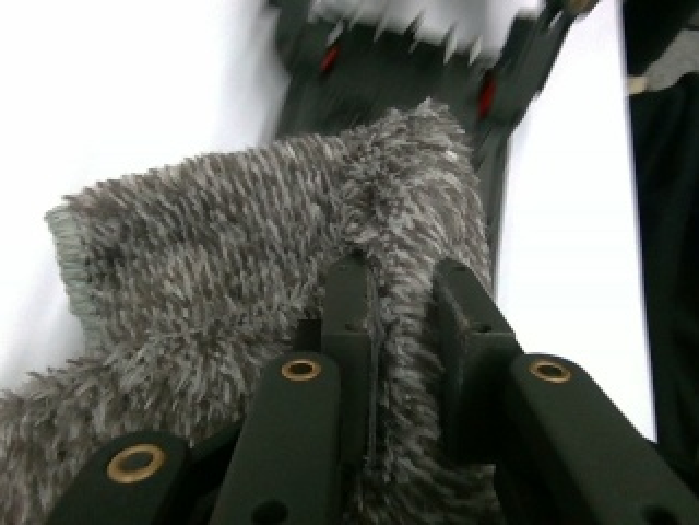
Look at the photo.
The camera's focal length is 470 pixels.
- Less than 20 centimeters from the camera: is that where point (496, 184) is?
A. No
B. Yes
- B. Yes
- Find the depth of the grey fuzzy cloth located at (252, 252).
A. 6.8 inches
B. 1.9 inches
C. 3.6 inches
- C. 3.6 inches
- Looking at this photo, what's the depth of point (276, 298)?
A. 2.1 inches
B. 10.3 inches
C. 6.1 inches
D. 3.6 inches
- D. 3.6 inches
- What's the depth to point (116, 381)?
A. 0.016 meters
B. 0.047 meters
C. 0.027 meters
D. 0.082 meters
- D. 0.082 meters
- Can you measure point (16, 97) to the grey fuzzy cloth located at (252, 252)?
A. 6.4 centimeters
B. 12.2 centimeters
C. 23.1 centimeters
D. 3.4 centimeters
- B. 12.2 centimeters
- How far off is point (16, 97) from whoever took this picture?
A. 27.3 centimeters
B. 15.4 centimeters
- B. 15.4 centimeters
